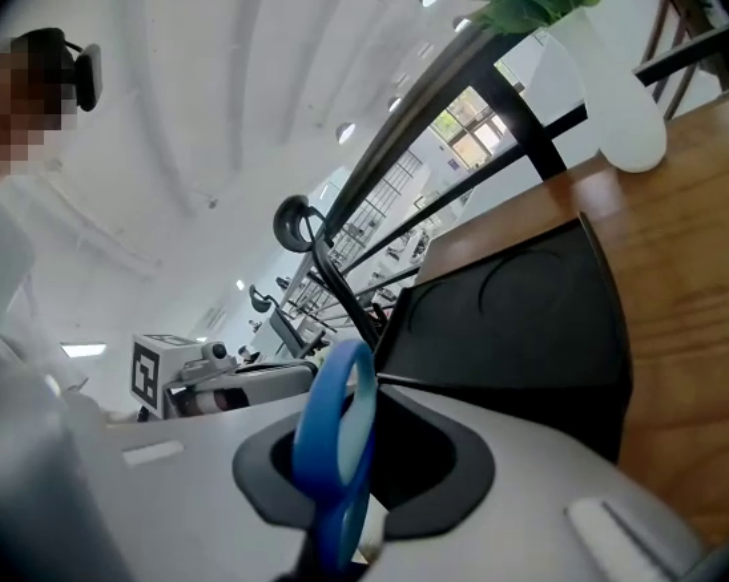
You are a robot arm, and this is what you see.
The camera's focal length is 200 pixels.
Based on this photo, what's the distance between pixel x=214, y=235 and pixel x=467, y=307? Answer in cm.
529.4 cm

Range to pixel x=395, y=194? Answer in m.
6.230 m

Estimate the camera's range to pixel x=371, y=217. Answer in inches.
242.9 in

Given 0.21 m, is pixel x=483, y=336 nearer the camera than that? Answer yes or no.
Yes

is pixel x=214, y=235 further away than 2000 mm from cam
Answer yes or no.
Yes

